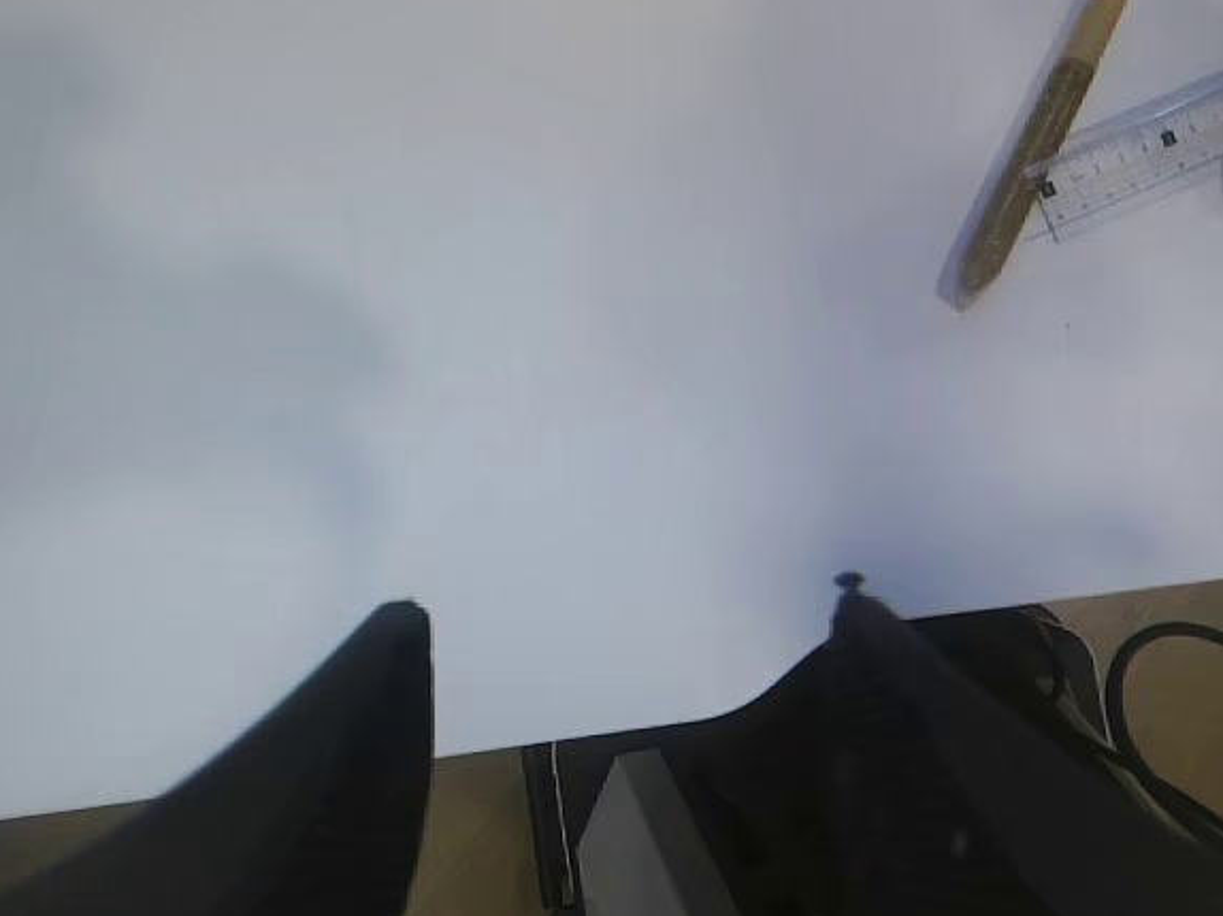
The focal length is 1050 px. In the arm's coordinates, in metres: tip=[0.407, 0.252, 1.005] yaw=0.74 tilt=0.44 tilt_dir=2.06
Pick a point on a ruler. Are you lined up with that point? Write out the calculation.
Ruler: pixel (1166, 145)
Where the gripper would land: (537, 530)
Offset right in the picture ≈ 0.231 m
Offset up in the picture ≈ 0.141 m
Picture right, in the arm's axes = (cos(yaw), sin(yaw)) = (cos(0.74), sin(0.74)) = (0.738, 0.674)
Picture up, in the arm's axes = (-sin(yaw), cos(yaw)) = (-0.674, 0.738)
Move = offset right * picture right + offset up * picture up = 0.231 * (0.738, 0.674) + 0.141 * (-0.674, 0.738) = (0.075, 0.260) m
Target = tip + move = (0.407, 0.252) + (0.075, 0.260) = (0.482, 0.512) m
Length of the move = sqrt(0.075^2 + 0.260^2) = 0.271 m
Lined up (within 0.02 m)? 0.271 >= 0.02, so no
